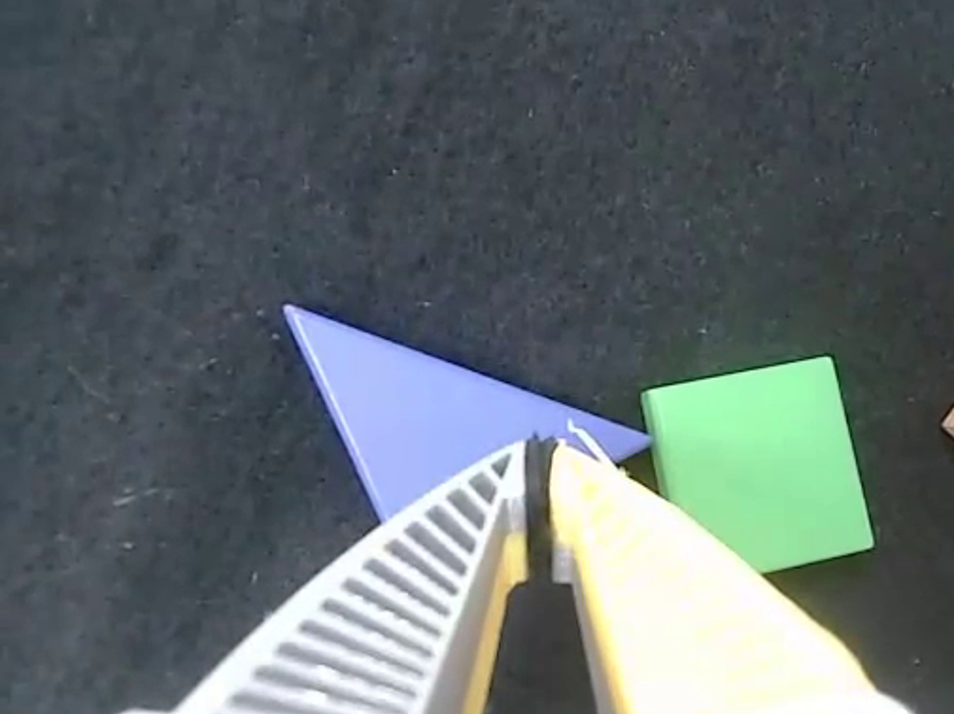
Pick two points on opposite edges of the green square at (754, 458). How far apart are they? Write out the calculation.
Physical span ≈ 3.5 cm
Edge pixels: (735, 373), (779, 570)
Span in pixels = √((779 − 735)² + (570 − 373)²) = 202 px
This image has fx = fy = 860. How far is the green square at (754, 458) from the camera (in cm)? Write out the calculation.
Distance from the camera = focal length × physical span ÷ span in pixels = 860 × 3.5 ÷ 202 = 14.9 cm
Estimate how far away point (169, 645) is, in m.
0.138
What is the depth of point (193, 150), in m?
0.150
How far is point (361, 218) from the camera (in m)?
0.153
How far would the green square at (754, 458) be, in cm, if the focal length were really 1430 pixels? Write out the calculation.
Distance from the camera = focal length × physical span ÷ span in pixels = 1430 × 3.5 ÷ 202 = 24.8 cm
